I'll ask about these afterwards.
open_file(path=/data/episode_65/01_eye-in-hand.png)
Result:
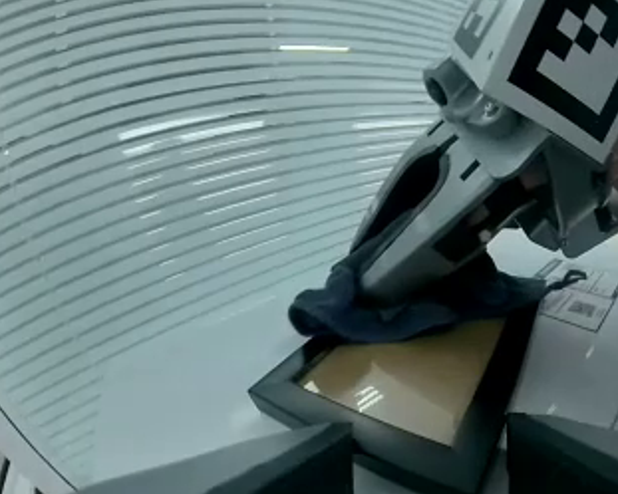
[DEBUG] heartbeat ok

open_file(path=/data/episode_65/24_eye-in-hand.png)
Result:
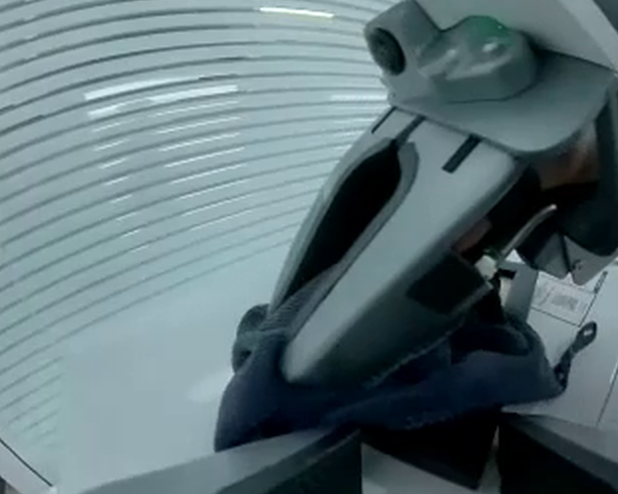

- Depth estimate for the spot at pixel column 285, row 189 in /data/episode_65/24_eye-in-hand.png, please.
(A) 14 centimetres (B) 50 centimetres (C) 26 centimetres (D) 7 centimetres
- (B)
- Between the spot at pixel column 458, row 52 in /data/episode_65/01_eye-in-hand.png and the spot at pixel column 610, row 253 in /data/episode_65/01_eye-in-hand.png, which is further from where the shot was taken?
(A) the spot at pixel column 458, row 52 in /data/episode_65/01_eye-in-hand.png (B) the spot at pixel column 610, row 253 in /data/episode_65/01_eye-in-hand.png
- (B)
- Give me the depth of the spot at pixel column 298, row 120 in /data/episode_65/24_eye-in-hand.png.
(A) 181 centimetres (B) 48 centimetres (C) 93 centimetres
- (B)
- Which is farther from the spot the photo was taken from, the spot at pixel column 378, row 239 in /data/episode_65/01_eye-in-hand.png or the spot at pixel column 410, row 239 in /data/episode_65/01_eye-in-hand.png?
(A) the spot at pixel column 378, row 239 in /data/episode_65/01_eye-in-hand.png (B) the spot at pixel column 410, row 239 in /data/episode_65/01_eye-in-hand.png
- (A)
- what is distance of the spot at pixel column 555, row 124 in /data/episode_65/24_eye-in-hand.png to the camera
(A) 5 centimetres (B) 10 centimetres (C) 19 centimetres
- (A)
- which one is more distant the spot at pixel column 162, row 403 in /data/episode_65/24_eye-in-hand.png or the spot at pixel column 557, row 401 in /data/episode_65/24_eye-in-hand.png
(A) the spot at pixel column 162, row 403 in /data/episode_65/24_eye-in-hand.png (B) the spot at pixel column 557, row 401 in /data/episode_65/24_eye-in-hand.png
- (A)
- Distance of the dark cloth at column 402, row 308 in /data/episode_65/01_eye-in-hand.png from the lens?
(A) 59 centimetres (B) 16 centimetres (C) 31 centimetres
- (B)
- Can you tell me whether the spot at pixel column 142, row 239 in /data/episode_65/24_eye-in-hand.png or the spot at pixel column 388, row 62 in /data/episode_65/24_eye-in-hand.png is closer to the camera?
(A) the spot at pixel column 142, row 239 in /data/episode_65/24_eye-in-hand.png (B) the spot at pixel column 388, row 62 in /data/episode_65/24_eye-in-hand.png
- (B)
